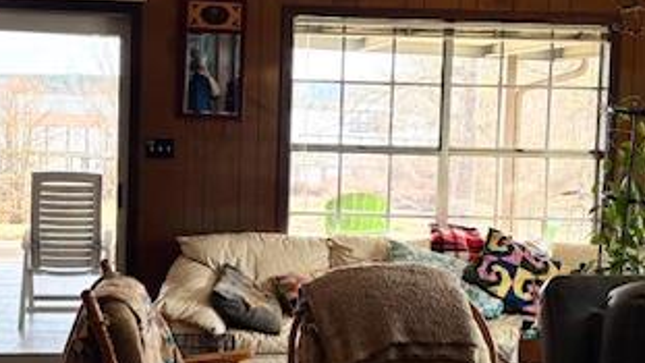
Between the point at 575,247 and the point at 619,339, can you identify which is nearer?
the point at 619,339

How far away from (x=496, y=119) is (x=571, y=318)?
9.66 ft

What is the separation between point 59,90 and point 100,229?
80cm

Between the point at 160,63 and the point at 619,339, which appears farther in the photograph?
the point at 160,63

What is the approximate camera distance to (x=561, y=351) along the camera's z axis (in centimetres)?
254

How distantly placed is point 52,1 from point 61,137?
2.45 feet

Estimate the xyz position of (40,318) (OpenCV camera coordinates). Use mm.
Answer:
(-1618, 785, 5178)

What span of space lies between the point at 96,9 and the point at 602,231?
2.98 m

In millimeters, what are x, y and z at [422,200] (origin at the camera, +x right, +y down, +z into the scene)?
(577, 107, 5390)

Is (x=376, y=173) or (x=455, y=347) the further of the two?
(x=376, y=173)

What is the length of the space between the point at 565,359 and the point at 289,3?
3035 millimetres

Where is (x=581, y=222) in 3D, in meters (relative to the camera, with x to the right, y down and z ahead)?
(1.53, 0.24, 5.52)

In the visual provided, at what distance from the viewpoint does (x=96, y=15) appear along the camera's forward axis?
16.1 feet

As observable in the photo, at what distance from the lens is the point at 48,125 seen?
493cm

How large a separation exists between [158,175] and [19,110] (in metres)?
0.83

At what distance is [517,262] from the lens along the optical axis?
4.92 metres

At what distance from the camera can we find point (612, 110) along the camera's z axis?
10.5 feet

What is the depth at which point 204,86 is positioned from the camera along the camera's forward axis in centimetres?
499

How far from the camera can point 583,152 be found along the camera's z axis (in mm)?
5436

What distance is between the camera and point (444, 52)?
5.29m

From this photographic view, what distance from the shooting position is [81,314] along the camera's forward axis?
2.87 m
